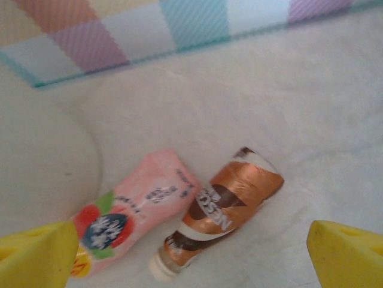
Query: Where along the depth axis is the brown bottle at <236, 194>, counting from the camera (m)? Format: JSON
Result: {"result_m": 0.217}
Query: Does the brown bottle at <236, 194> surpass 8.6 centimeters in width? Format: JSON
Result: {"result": false}
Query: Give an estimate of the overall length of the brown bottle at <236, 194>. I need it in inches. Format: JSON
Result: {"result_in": 6.5}
